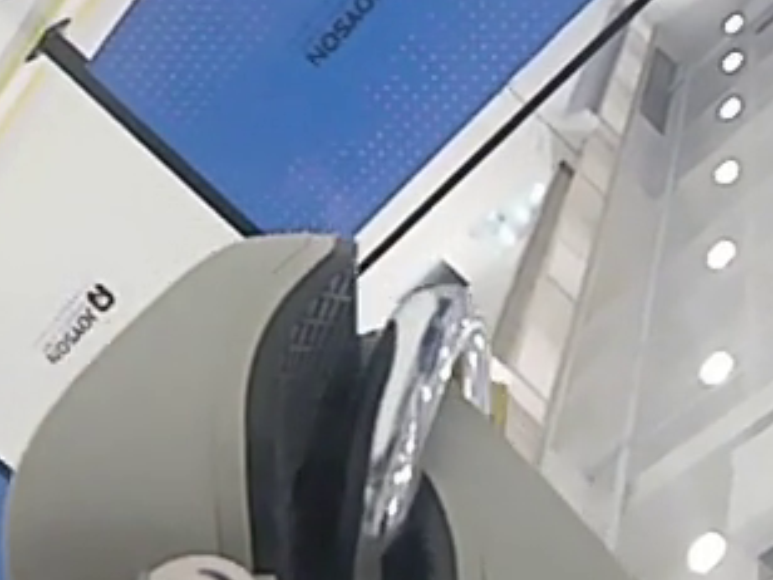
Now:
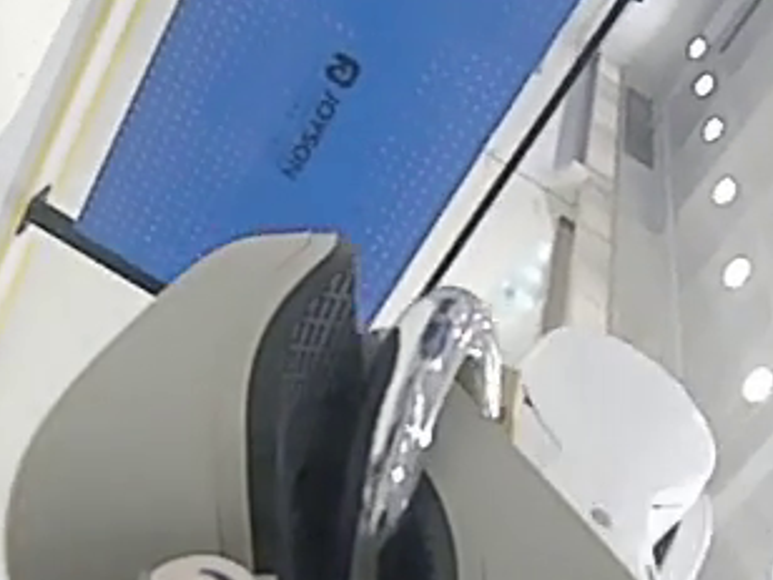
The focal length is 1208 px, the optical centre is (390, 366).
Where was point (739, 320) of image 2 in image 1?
[712, 300]
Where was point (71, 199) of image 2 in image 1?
[88, 37]
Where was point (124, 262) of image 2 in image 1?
[130, 113]
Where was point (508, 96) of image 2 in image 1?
[546, 32]
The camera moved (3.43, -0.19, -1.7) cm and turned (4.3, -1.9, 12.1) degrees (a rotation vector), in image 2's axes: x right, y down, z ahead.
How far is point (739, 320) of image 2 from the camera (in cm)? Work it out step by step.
Same point in image 1: (712, 300)
Lens distortion: small
Without the rotation = (712, 300) rotated by (-4.3, 1.9, -12.1) degrees = (742, 319)
Parallax in x = 742 - 739 = 3 px, too small to triangulate
Depth: about 1154.3 cm
